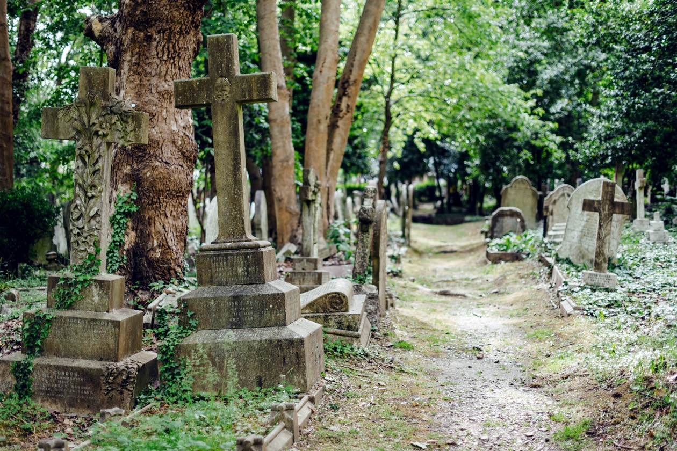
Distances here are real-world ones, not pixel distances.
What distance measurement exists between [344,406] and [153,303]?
2.60 metres

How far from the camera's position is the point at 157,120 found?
6.75 m

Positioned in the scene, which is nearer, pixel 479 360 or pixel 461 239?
pixel 479 360

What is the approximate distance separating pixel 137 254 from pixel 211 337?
90.7 inches

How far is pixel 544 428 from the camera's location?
4652mm

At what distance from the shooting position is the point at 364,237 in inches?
339

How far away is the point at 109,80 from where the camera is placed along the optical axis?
199 inches

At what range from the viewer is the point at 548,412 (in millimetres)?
5016

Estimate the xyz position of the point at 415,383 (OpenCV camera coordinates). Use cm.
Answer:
(85, 174, 591)

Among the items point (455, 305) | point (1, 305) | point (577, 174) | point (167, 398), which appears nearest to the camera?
point (167, 398)

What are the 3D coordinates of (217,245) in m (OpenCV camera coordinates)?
(-1.17, 0.19, 5.21)

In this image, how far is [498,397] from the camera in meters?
5.56

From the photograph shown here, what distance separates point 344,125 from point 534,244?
19.2ft

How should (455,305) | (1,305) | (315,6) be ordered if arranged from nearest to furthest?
(1,305)
(455,305)
(315,6)

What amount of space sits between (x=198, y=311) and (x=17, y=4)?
834cm

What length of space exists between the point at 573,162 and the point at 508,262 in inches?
349

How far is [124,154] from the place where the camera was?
6621 millimetres

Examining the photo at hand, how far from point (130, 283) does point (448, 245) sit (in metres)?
15.7

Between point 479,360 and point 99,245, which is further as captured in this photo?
point 479,360

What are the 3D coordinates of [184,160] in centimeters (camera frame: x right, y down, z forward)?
(-199, -83, 693)

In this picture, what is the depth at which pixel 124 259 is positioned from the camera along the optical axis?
592cm

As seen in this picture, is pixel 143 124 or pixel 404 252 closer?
pixel 143 124

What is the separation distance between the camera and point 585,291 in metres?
8.49
